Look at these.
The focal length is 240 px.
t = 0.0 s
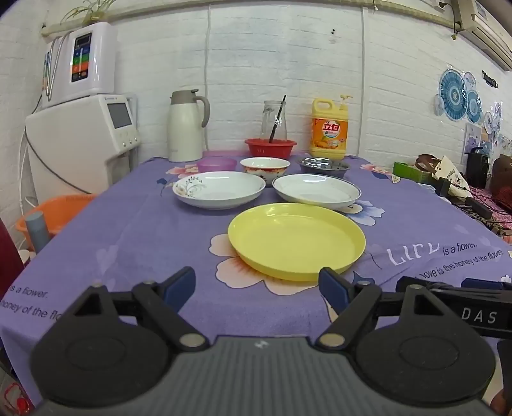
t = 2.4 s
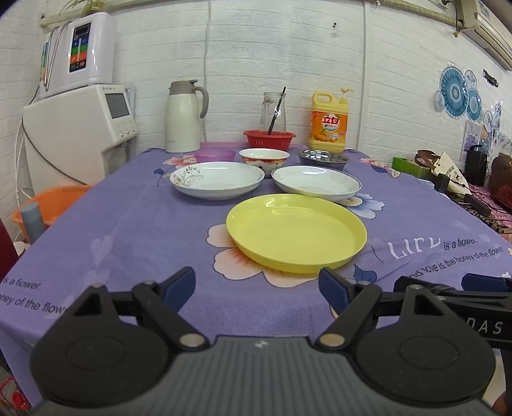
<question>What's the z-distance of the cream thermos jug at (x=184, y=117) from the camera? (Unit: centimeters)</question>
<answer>Looks like 72.2 cm.</answer>
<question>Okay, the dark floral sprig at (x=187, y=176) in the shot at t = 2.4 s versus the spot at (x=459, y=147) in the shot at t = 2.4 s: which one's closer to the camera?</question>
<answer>The dark floral sprig at (x=187, y=176) in the shot at t = 2.4 s.</answer>
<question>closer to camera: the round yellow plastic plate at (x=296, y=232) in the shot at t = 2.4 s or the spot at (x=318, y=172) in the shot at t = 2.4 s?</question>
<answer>The round yellow plastic plate at (x=296, y=232) in the shot at t = 2.4 s, it seems.</answer>
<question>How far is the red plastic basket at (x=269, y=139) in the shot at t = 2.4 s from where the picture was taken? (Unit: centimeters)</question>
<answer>74.6 cm.</answer>
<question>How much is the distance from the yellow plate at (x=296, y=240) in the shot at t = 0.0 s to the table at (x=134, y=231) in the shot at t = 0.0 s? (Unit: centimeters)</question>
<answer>Roughly 24.1 cm.</answer>
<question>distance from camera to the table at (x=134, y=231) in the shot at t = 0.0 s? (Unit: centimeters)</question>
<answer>Somewhere near 32.5 cm.</answer>
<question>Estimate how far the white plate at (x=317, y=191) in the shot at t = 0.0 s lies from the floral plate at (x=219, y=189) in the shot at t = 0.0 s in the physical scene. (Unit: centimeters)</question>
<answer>Approximately 20.4 cm.</answer>
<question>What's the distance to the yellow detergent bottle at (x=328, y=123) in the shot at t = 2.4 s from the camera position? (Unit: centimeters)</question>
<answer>The camera is 82.2 cm from the yellow detergent bottle at (x=328, y=123) in the shot at t = 2.4 s.</answer>
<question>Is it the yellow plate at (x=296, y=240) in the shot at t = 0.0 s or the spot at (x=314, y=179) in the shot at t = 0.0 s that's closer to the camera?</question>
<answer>Pretty sure it's the yellow plate at (x=296, y=240) in the shot at t = 0.0 s.</answer>
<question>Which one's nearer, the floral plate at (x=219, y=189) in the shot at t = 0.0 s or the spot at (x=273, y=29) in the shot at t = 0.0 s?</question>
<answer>The floral plate at (x=219, y=189) in the shot at t = 0.0 s is nearer.</answer>
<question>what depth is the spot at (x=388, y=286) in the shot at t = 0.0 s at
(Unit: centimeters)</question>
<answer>Close to 22.7 cm.</answer>
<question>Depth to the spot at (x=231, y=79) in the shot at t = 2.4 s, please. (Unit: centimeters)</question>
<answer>I'd say 80.7 cm.</answer>
